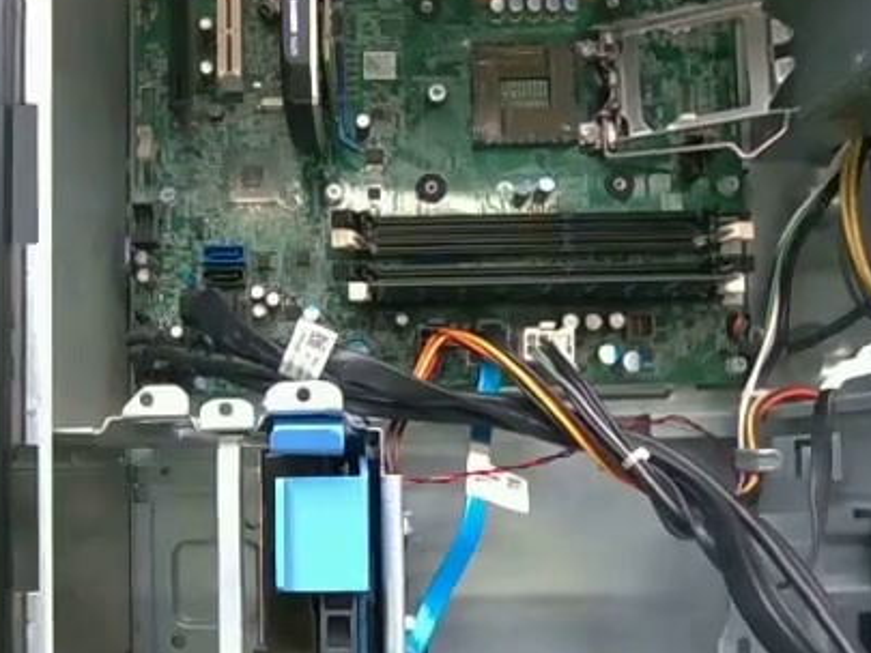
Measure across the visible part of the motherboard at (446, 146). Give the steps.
True size ≈ 23.3 cm
Endpoints: (132, 146), (736, 146)
Apparent size = 736 − 132 = 604 px
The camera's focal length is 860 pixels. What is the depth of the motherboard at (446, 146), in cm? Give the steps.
Depth = focal length × true size ÷ apparent size = 860 × 23.3 ÷ 604 = 33.2 cm
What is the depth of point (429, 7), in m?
0.343
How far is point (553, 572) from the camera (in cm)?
35.1
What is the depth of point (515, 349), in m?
0.324
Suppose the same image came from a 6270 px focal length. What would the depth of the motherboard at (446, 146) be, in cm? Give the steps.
Depth = focal length × true size ÷ apparent size = 6270 × 23.3 ÷ 604 = 241.9 cm
